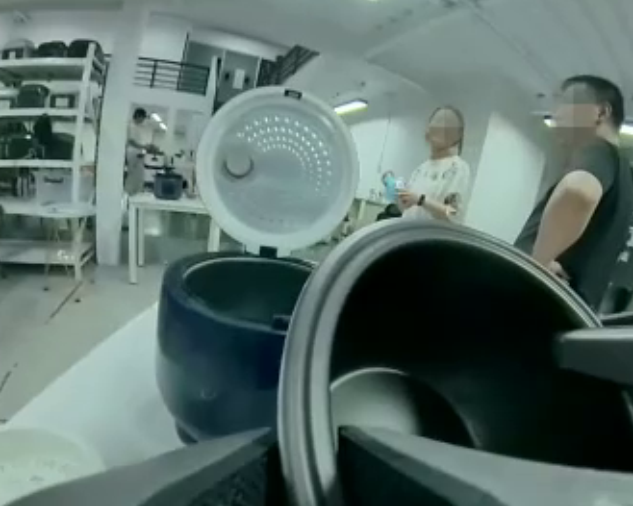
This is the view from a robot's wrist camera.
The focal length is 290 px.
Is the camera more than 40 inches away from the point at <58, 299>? yes
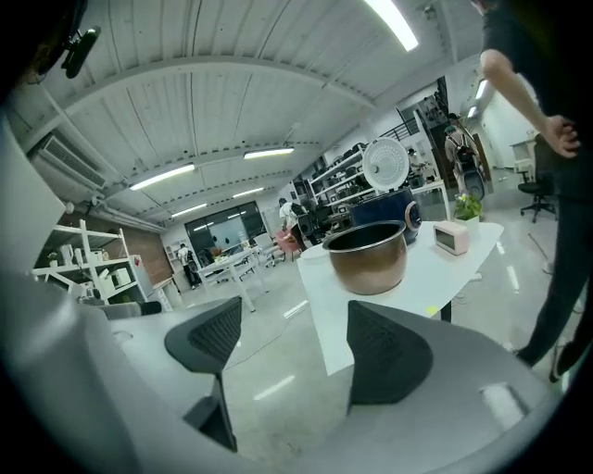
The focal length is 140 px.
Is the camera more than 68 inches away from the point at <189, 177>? yes
